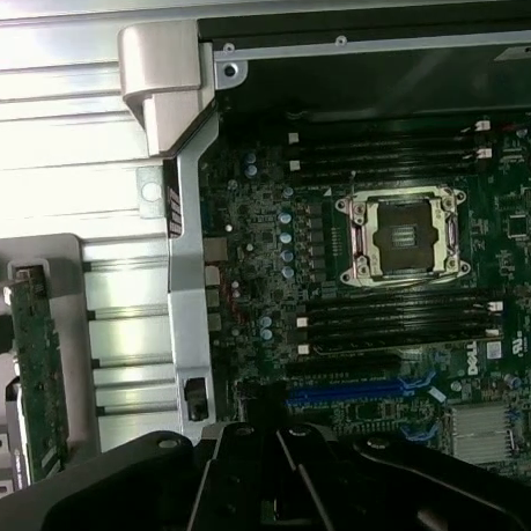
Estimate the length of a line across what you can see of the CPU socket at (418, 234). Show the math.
Physical span ≈ 8.3 cm
Endpoints: (350, 239), (457, 232)
Span in the image = √((457 − 350)² + (239 − 232)²) = 107 px
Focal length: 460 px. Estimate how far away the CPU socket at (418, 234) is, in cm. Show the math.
Depth = focal length × physical span ÷ span in the image = 460 × 8.3 ÷ 107 = 35.7 cm
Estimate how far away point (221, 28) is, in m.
0.197
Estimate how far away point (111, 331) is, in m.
0.370
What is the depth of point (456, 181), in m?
0.351
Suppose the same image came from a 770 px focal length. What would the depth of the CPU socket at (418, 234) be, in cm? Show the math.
Depth = focal length × physical span ÷ span in the image = 770 × 8.3 ÷ 107 = 59.7 cm
